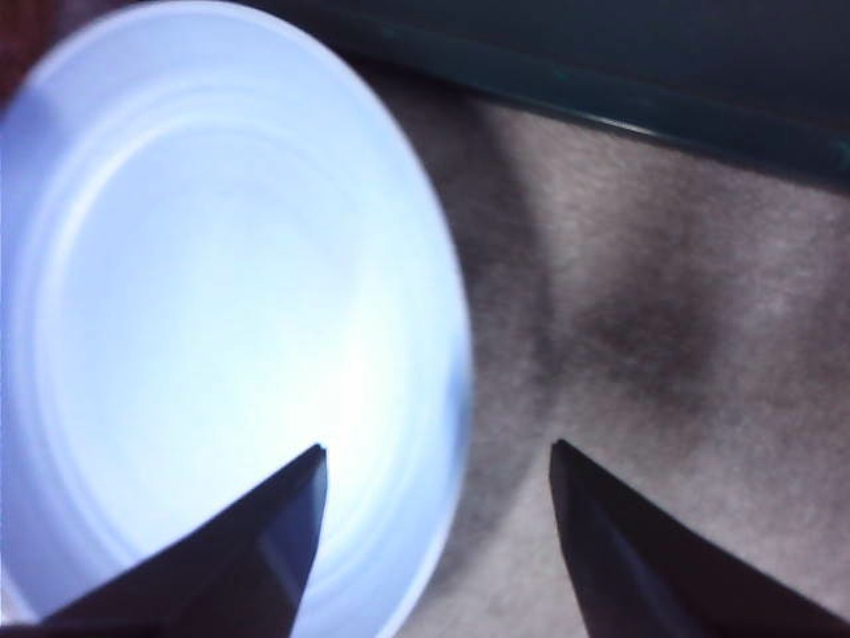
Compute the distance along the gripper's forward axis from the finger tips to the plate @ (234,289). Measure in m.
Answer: 0.072 m
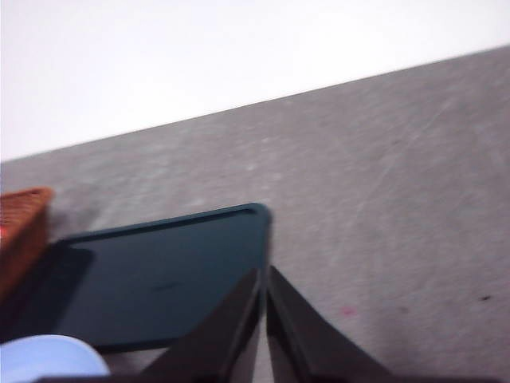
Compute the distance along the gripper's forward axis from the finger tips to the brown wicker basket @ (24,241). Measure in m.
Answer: 0.239 m
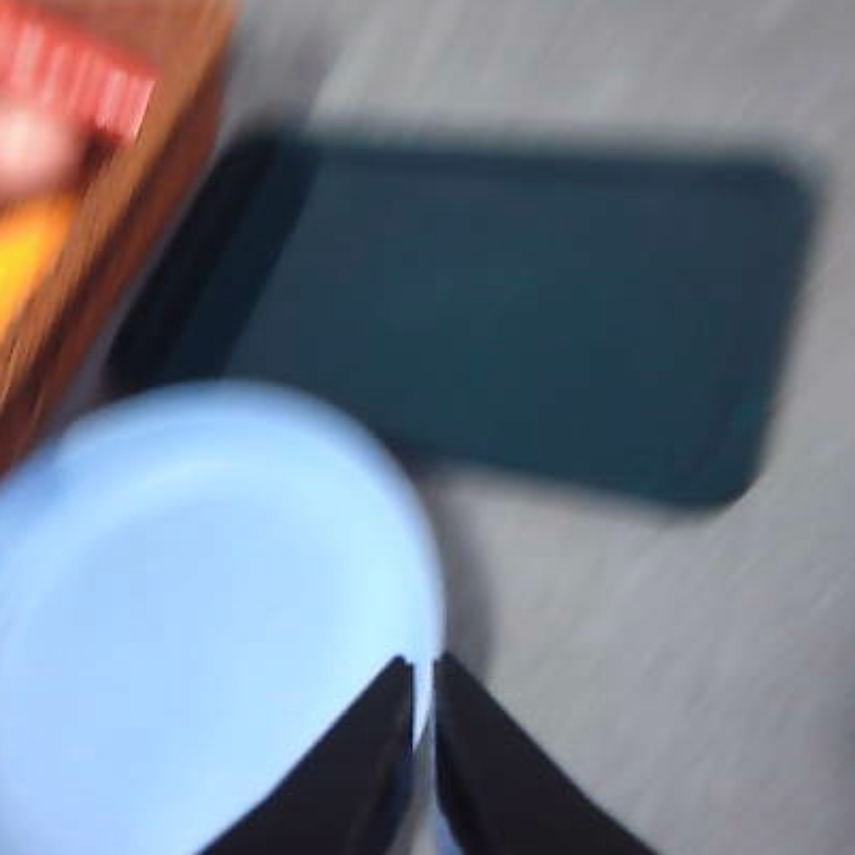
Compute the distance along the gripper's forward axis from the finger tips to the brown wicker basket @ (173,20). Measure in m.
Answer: 0.401 m
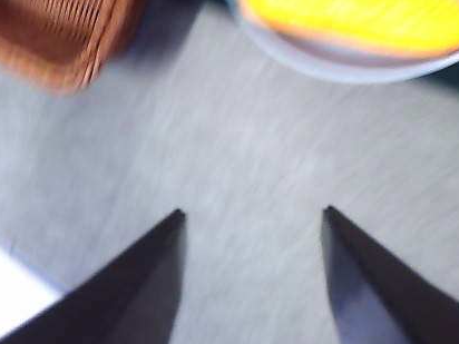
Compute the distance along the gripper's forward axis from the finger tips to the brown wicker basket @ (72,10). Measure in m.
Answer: 0.284 m
